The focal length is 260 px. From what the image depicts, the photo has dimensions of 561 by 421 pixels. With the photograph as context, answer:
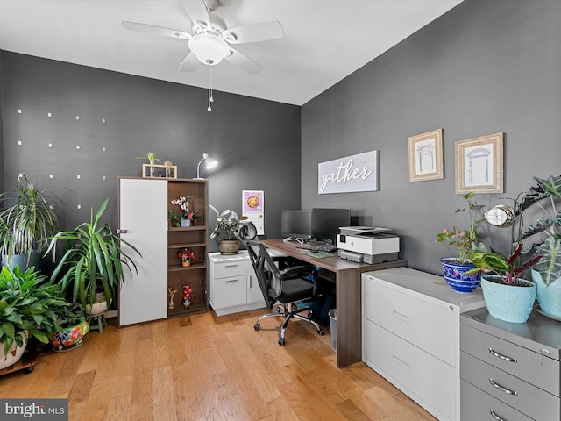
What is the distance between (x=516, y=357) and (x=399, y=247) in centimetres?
121

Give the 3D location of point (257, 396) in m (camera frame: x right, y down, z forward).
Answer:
(-0.15, 1.23, 1.73)

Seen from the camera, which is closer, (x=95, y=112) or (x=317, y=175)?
(x=95, y=112)

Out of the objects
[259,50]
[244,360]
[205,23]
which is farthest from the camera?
[259,50]

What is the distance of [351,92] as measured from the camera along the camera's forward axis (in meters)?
2.99

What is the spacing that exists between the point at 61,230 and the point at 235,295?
1947 millimetres

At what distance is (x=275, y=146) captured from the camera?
383cm

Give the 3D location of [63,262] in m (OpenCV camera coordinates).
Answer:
(-1.98, 0.48, 2.39)

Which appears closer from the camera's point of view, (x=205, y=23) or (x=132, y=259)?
(x=205, y=23)

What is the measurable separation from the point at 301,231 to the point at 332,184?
0.72 metres

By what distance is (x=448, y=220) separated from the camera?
79.7 inches

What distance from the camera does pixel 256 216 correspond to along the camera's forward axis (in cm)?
368

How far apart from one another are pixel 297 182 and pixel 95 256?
2.64 metres

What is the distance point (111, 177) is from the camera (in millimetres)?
2949

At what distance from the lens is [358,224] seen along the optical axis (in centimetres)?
294

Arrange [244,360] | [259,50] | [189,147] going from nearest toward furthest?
[244,360]
[259,50]
[189,147]

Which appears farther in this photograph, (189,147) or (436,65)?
(189,147)

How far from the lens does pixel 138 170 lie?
307 centimetres

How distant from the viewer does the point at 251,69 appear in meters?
2.34

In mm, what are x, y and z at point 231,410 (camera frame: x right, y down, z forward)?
(-300, 1235, 1616)

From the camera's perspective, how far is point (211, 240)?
3.38m

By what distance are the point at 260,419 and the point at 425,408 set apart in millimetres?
1006

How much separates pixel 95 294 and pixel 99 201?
99 centimetres
